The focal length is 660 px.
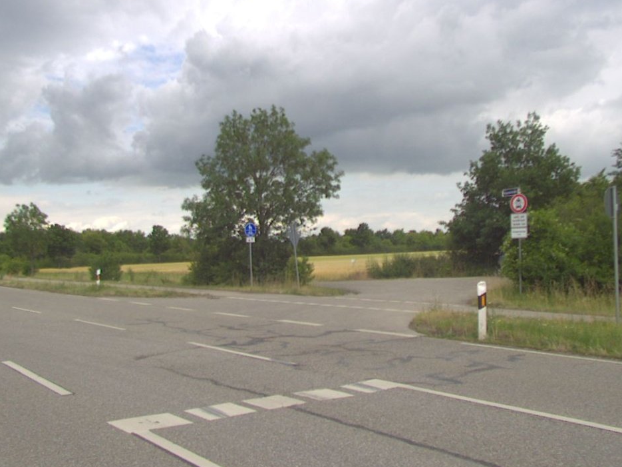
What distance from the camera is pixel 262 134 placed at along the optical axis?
32010 mm

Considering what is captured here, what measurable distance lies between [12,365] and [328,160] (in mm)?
26551

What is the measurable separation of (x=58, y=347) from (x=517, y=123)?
3545 centimetres

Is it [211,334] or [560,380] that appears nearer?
[560,380]

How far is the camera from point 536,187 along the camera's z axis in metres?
38.6

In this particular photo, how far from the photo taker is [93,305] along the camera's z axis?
887 inches

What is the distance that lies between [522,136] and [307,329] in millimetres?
30766

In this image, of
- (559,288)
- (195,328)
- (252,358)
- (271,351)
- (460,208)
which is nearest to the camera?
(252,358)

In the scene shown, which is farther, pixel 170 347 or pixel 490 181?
pixel 490 181

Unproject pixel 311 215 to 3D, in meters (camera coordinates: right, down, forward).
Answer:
(-0.03, -0.83, 31.44)

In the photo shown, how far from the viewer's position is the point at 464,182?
42.3 m

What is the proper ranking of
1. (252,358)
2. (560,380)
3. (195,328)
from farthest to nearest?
(195,328) → (252,358) → (560,380)

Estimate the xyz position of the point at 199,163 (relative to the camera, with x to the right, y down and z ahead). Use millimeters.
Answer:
(-5595, -3383, 33204)

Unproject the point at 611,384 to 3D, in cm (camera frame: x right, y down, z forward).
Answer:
(335, 165, 756)

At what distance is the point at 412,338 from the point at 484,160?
28724 mm

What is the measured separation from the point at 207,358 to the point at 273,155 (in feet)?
83.8

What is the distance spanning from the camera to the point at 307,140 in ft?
110

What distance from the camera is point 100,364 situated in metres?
9.19

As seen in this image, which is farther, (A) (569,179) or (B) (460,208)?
(B) (460,208)

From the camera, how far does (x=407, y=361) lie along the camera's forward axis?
9.22 metres

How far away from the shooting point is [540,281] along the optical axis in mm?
21160

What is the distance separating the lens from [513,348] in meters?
10.4

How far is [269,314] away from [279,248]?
1331cm
